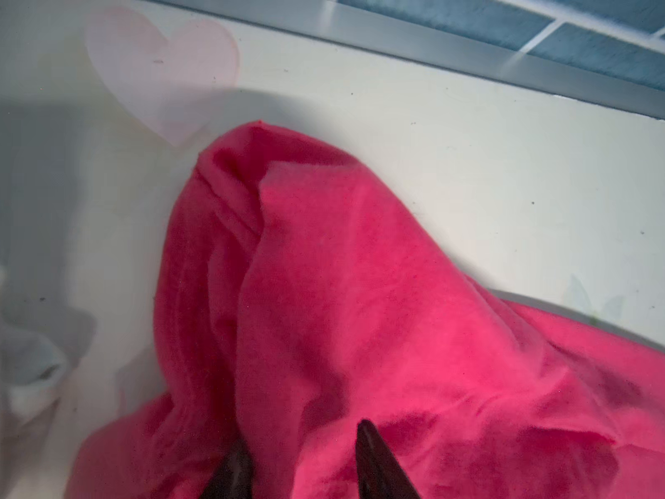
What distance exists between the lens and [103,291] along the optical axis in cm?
8.4

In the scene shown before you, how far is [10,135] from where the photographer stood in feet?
0.264

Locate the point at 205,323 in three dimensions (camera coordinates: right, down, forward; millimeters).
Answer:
(-43, 24, 90)

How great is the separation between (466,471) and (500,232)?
0.103 meters

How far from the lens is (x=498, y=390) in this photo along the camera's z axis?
0.398ft

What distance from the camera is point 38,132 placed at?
3.27 inches

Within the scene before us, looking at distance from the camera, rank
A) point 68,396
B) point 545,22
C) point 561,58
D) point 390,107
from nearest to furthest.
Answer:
1. point 68,396
2. point 390,107
3. point 545,22
4. point 561,58

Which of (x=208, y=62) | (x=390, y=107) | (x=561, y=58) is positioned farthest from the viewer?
(x=561, y=58)

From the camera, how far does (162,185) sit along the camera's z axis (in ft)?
0.310

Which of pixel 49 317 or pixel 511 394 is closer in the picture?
pixel 49 317

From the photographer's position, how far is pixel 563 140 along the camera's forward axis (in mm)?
172

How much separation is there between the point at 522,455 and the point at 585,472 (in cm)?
2.9

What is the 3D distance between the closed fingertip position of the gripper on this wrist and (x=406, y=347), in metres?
0.046

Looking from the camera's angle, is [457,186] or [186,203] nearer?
[186,203]

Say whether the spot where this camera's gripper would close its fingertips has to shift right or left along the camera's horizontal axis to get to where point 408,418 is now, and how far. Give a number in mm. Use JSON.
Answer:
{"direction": "right", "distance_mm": 39}

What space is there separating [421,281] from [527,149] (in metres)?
0.107

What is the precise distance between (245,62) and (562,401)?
19.1 cm

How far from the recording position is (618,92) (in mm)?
205

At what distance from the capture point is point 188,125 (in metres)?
0.100

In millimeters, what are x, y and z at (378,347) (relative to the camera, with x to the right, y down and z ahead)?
(16, 33, 99)

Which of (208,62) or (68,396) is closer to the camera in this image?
(68,396)

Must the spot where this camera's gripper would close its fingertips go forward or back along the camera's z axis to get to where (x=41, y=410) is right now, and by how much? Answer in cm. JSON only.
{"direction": "back", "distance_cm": 1.8}

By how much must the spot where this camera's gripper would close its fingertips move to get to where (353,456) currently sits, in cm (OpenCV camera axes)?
(1.7, 1.2, 0.7)

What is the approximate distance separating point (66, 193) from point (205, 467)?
0.092m

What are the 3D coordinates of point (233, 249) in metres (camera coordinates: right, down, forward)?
(-0.034, 0.000, 0.093)

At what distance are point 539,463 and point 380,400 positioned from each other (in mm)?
83

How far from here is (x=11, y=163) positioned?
0.261 feet
